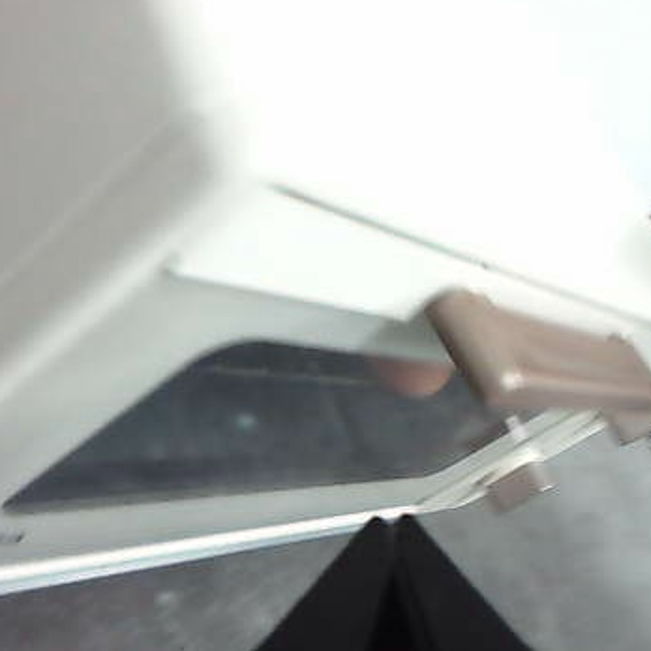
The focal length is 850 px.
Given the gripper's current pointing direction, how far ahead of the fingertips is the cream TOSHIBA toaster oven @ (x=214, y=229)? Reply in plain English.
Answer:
The cream TOSHIBA toaster oven @ (x=214, y=229) is 0.03 m ahead.
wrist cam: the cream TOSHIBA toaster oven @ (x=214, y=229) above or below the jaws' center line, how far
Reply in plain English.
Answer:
0.04 m up relative to the gripper axis.
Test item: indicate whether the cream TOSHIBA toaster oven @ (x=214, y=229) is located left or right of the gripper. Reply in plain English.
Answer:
From what I can see, left.
